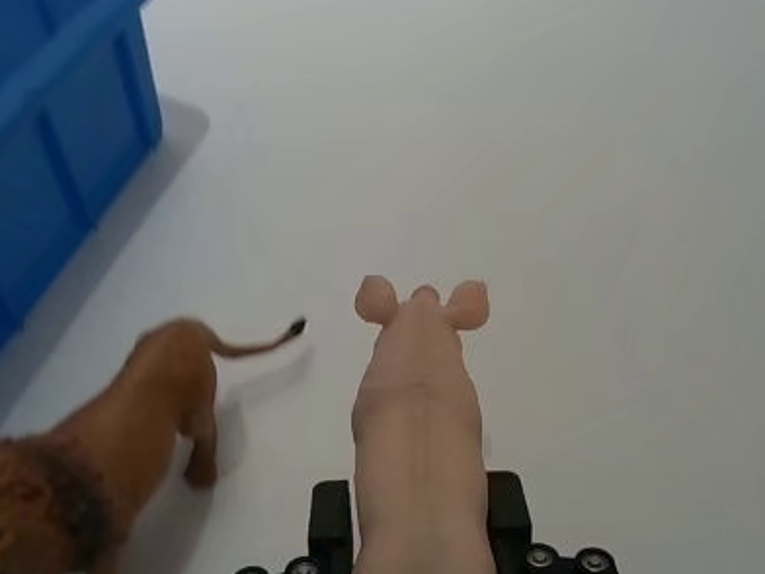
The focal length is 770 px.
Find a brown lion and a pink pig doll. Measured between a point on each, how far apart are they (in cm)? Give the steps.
Brown lion: at (67, 473), depth ≈ 15.7 cm
Pink pig doll: at (416, 424), depth ≈ 16.2 cm
Gap in the image plane ≈ 7.2 cm
Depth gap = 16.2 - 15.7 = 0.5 cm
Straight-line distance = sqrt(gap in the image plane^2 + depth gap^2) = sqrt(7.2^2 + 0.5^2) = 7.2 cm
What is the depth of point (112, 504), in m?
0.166
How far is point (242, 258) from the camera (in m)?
0.276
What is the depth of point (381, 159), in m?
0.311
